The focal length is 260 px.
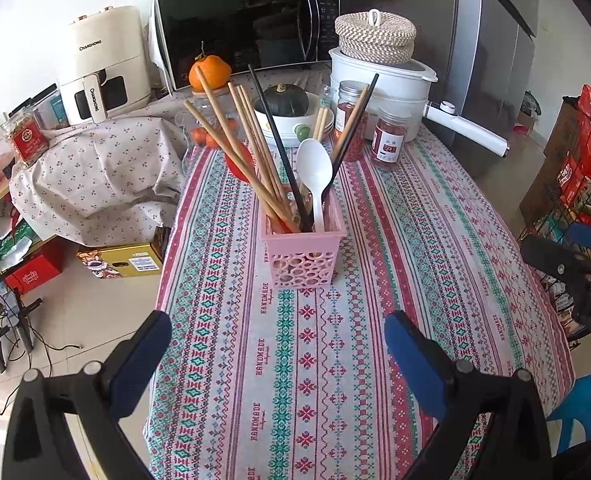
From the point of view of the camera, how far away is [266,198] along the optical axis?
22.3 cm

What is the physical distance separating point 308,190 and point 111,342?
0.656m

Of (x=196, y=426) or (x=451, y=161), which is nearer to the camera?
(x=196, y=426)

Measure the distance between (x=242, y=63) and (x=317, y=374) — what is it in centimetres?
61.8

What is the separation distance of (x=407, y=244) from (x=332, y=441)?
272 millimetres

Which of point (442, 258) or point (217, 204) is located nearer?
point (442, 258)

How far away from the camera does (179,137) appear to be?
53.7 cm

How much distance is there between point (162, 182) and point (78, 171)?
23.0 cm

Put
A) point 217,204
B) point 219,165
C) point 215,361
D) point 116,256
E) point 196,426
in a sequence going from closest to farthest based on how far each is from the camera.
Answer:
point 196,426 < point 215,361 < point 217,204 < point 219,165 < point 116,256

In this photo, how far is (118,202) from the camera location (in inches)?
21.40

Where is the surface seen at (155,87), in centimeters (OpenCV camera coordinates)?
(-36.7, -41.5, 51.7)

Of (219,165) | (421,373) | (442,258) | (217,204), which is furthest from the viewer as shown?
(219,165)

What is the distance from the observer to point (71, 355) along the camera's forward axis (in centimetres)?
46.4

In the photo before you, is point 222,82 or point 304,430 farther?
point 222,82

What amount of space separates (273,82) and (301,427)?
2.332 feet

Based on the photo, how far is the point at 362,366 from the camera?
237 millimetres

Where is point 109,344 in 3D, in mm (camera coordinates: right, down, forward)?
(-497, 286, 511)

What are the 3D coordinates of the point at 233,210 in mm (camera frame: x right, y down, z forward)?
(-93, -44, 376)

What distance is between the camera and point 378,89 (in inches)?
15.59

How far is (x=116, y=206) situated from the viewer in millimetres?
591

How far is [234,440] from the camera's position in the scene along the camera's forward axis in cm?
18.3

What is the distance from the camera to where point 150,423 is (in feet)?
0.592

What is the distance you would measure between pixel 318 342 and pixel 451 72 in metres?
0.693
